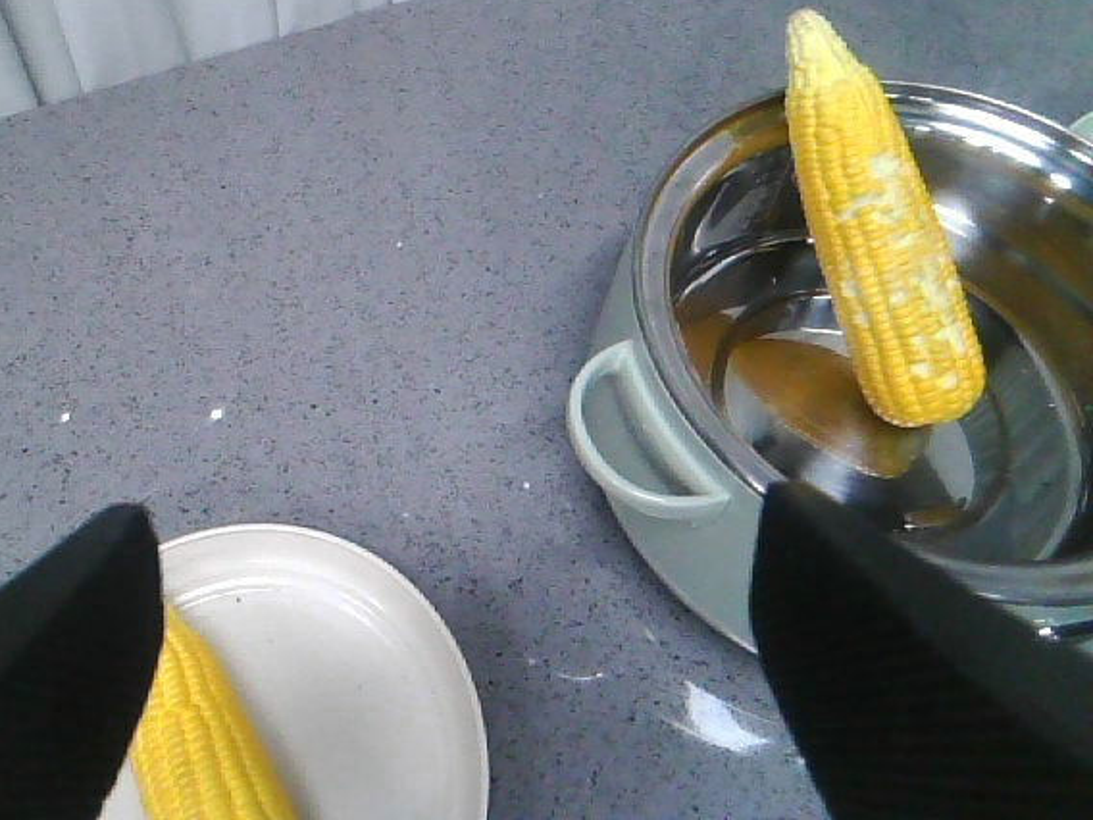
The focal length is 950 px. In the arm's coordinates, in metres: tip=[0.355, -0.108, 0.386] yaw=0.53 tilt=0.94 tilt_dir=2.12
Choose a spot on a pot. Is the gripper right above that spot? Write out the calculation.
Pot: pixel (670, 476)
Spot straight below the gripper: (456, 798)
Gap right in the image ~ 0.080 m
Gap up in the image ~ 0.098 m
Image right, in the arm's axes = (cos(yaw), sin(yaw)) = (cos(0.53), sin(0.53)) = (0.863, 0.506)
Image up, in the arm's axes = (-sin(yaw), cos(yaw)) = (-0.506, 0.863)
Move = gap right * image right + gap up * image up = 0.080 * (0.863, 0.506) + 0.098 * (-0.506, 0.863) = (0.019, 0.125) m
New position = tip + move = (0.355, -0.108) + (0.019, 0.125) = (0.374, 0.017) m
Distance to move = sqrt(0.019**2 + 0.125**2) = 0.126 m
Lined up (within 0.02 m)? 0.126 >= 0.02, so no
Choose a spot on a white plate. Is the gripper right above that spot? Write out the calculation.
White plate: pixel (383, 668)
Spot straight below the gripper: (456, 798)
Gap right in the image ~ -0.028 m
Gap up in the image ~ 0.047 m
Image right, in the arm's axes = (cos(yaw), sin(yaw)) = (cos(0.53), sin(0.53)) = (0.863, 0.506)
Image up, in the arm's axes = (-sin(yaw), cos(yaw)) = (-0.506, 0.863)
Move = gap right * image right + gap up * image up = -0.028 * (0.863, 0.506) + 0.047 * (-0.506, 0.863) = (-0.048, 0.026) m
New position = tip + move = (0.355, -0.108) + (-0.048, 0.026) = (0.307, -0.082) m
Distance to move = sqrt((-0.048)**2 + 0.026**2) = 0.055 m
Lined up (within 0.02 m)? 0.055 >= 0.02, so no
